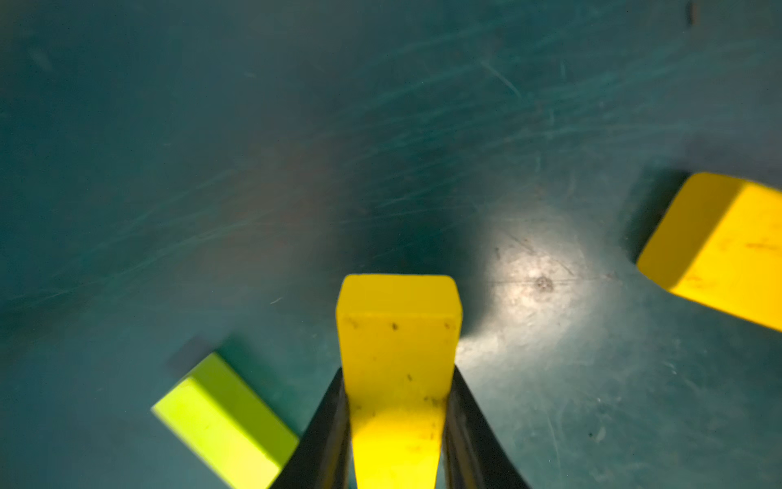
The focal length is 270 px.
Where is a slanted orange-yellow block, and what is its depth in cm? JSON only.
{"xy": [397, 313], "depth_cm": 6.5}
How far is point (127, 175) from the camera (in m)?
0.10
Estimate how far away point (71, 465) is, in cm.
16.1
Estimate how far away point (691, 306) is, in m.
0.09
